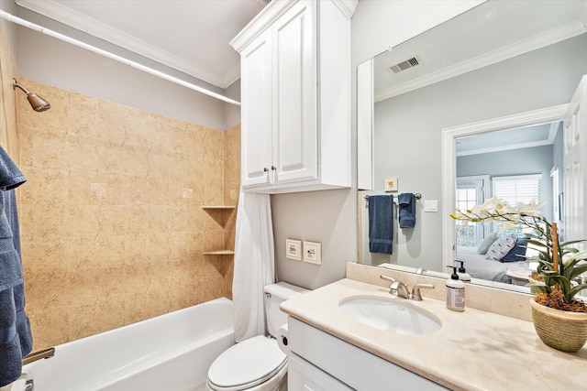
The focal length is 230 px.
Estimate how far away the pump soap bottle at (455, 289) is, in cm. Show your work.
Opposite edges: (455, 266), (455, 311)
Real size ≈ 17.4 cm
Size in the image = 311 - 266 = 45 px
Depth = focal length × real size / size in the image = 230 × 17.4 / 45 = 88.9 cm
